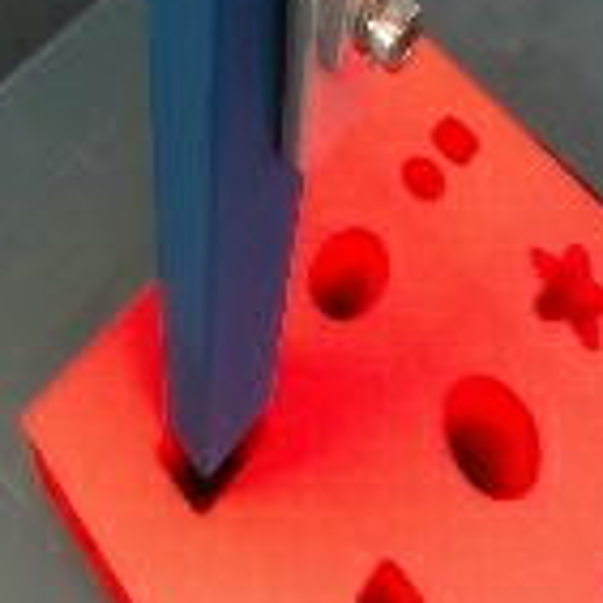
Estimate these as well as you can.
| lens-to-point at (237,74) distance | 118 mm |
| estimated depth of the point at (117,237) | 312 mm |
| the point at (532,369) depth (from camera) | 269 mm |
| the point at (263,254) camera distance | 163 mm |
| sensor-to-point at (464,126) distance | 311 mm |
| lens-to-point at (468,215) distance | 292 mm |
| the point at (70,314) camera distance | 293 mm |
